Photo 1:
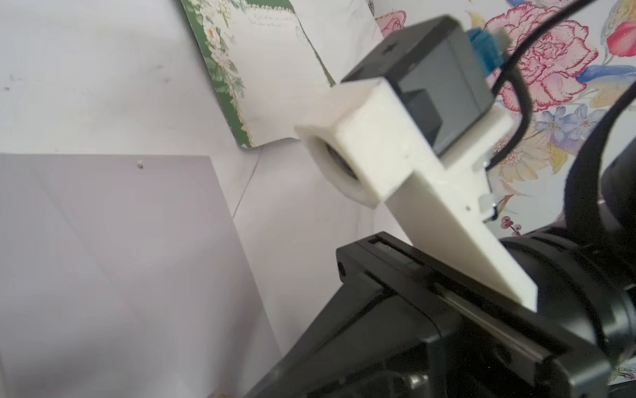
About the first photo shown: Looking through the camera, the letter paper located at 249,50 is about 252 millimetres away.
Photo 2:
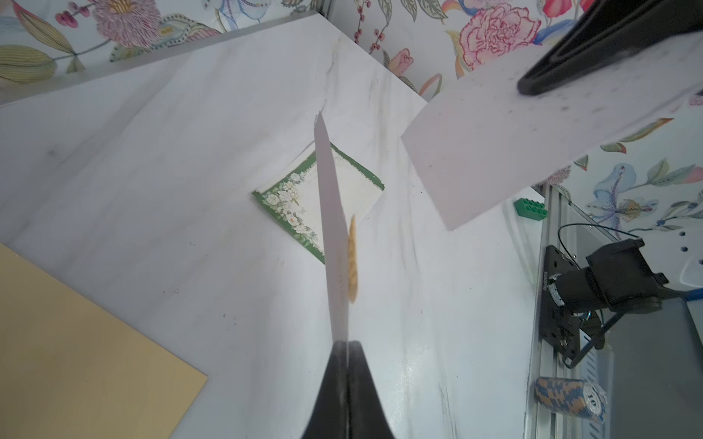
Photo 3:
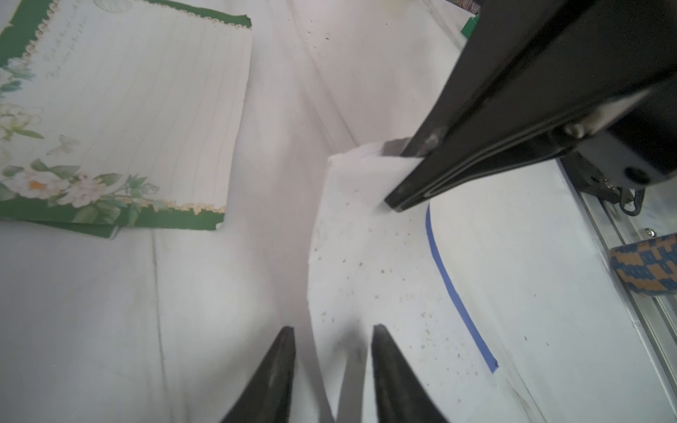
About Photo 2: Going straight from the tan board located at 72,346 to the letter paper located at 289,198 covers 239 millimetres.
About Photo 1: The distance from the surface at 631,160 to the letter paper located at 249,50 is 205 millimetres.
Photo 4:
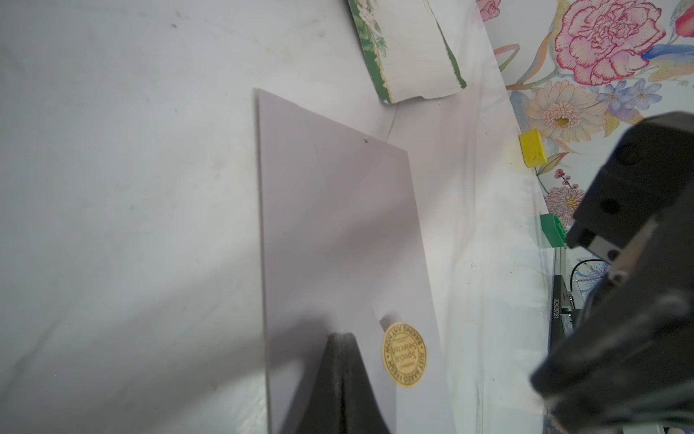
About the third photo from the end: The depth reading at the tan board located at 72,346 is 209 millimetres.
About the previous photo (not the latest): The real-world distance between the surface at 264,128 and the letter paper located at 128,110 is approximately 71 millimetres.
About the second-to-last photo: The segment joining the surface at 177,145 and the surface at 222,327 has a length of 92 millimetres.
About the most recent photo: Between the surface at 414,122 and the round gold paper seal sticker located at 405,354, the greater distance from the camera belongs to the surface at 414,122.
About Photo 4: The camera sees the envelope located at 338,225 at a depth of 112 millimetres.
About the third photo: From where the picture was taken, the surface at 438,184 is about 85 millimetres away.
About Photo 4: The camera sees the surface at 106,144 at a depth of 64 millimetres.
